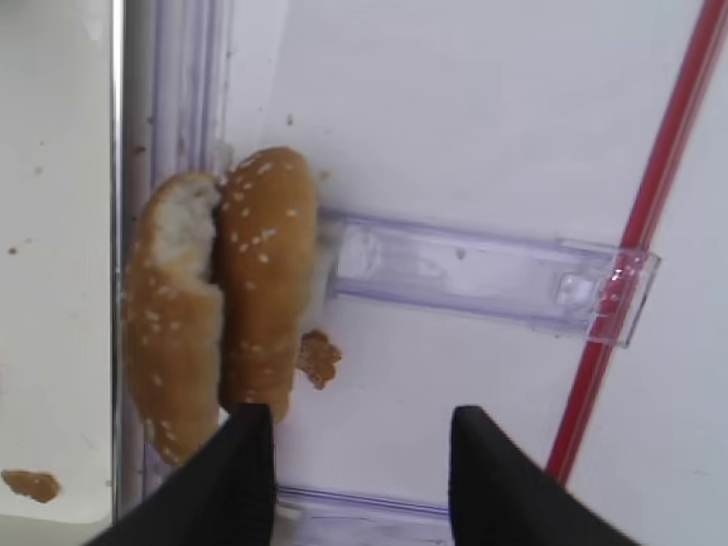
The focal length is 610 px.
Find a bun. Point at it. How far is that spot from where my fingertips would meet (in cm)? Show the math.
Where the fingertips would meet: pixel (361, 453), depth: about 11.9 cm
Bun: pixel (268, 211), depth: about 15.9 cm
Ahead = object depth - fingertip depth = 15.9 - 11.9 = 4.0 cm
Right of the fingertips: about -2.4 cm
Down from the fingertips: about -5.2 cm
Distance = sqrt(ahead^2 + right^2 + down^2) = sqrt(4.0^2 + (-2.4)^2 + (-5.2)^2) = 7.0 cm
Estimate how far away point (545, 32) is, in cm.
20.4
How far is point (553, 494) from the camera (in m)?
0.09
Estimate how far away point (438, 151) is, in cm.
22.0
